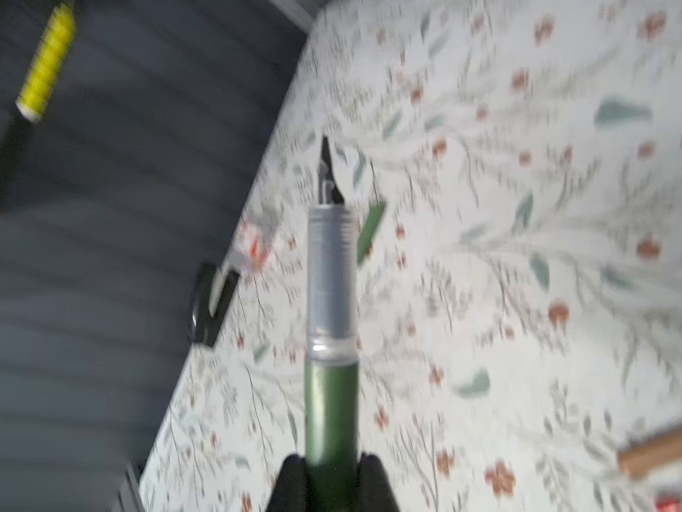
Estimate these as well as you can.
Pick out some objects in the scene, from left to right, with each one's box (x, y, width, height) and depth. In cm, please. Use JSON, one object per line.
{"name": "clear pink plastic object", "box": [226, 211, 53, 64], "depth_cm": 54.2}
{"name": "green plastic piece", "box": [356, 202, 30, 64], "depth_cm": 39.2}

